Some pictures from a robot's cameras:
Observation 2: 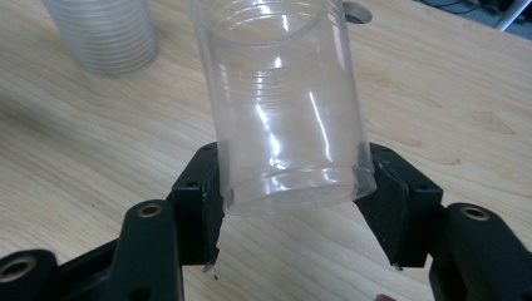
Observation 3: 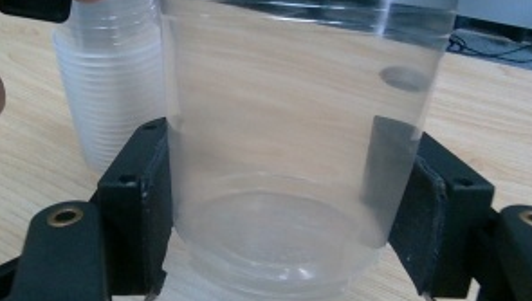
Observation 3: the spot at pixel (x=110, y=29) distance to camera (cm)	20
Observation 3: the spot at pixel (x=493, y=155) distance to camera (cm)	31
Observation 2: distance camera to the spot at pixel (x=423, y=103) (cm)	26
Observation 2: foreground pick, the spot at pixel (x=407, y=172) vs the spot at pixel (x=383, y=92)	spot at pixel (x=407, y=172)
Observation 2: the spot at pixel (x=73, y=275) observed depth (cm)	6
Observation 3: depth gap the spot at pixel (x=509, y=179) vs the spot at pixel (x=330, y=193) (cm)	21
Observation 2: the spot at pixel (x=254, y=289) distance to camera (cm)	16
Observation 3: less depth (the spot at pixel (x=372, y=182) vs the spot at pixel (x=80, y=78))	spot at pixel (x=372, y=182)
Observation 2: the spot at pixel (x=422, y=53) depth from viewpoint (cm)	31
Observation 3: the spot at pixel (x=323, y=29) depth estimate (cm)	6
